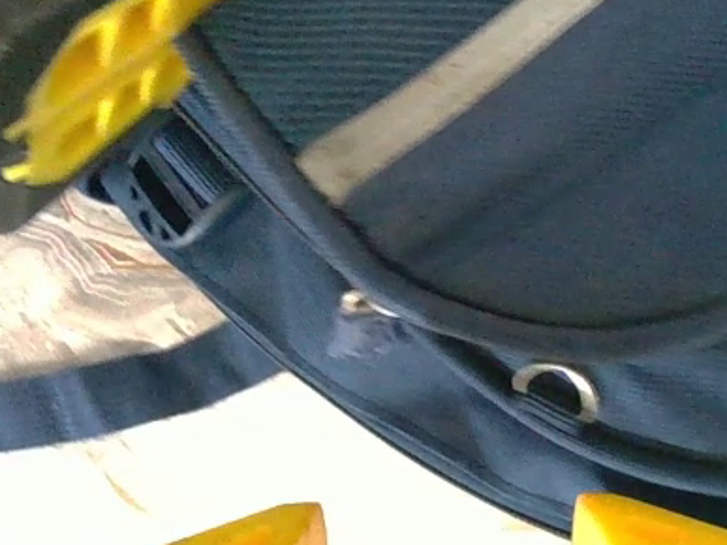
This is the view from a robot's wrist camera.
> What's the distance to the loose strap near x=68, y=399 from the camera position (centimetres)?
26.5 cm
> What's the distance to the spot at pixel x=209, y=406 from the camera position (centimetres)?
25.2 cm
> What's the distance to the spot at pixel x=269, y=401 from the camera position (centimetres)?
24.7 cm
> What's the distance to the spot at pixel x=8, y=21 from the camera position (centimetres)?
7.6 cm
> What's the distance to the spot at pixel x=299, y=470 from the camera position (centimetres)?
24.2 cm
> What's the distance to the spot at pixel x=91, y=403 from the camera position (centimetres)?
26.3 cm
